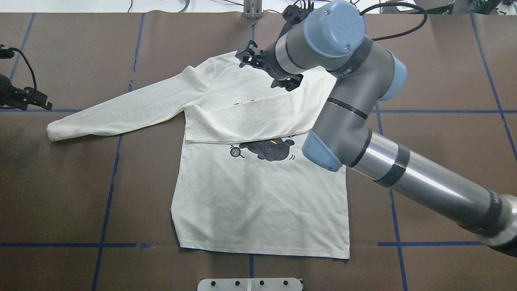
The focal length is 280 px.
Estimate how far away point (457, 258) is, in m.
0.754
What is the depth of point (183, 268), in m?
0.737
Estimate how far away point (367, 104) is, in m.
0.459
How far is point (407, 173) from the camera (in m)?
0.455
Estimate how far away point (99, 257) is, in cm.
73.9
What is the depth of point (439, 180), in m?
0.455
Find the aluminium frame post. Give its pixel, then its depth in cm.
(252, 9), 99.0 cm
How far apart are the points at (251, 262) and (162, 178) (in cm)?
34.6
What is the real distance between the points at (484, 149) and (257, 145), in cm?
69.5
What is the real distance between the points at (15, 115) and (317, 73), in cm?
97.1
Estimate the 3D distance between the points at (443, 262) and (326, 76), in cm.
63.1
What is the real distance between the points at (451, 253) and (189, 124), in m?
0.820
